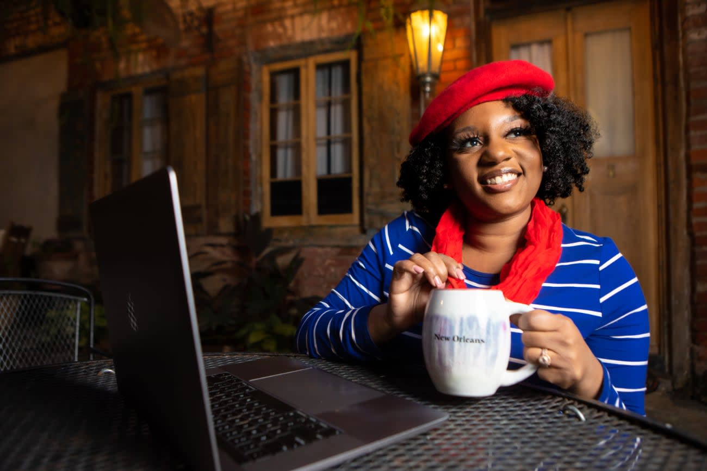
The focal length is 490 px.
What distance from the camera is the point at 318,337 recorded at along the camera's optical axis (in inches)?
42.1

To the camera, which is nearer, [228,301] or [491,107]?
[491,107]

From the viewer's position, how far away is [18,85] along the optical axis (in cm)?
581

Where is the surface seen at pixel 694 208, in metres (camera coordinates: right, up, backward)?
(2.01, 0.16, -2.92)

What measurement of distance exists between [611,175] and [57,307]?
325cm

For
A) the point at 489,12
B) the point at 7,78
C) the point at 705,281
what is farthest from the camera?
the point at 7,78

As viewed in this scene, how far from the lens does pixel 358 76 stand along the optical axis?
402 cm

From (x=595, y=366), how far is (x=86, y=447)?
2.37ft

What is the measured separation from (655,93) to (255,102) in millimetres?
3096

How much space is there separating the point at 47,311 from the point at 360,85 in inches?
115

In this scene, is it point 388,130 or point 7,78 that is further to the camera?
point 7,78

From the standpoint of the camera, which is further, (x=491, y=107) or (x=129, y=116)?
(x=129, y=116)

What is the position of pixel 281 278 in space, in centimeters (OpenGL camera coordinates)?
(-55, -33, -381)

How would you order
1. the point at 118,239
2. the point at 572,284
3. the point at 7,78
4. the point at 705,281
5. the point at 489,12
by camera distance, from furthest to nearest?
the point at 7,78 > the point at 489,12 > the point at 705,281 > the point at 572,284 > the point at 118,239

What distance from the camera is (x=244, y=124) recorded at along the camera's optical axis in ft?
14.2

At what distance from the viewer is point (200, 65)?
4.52 meters

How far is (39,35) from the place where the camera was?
18.4ft

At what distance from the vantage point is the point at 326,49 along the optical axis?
4.14 meters

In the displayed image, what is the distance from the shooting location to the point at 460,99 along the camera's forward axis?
1.13 metres

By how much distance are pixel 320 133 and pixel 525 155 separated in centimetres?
331

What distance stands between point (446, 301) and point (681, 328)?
305 centimetres

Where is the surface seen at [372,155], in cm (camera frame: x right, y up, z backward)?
(15, 62, -384)

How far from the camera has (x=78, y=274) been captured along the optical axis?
509cm
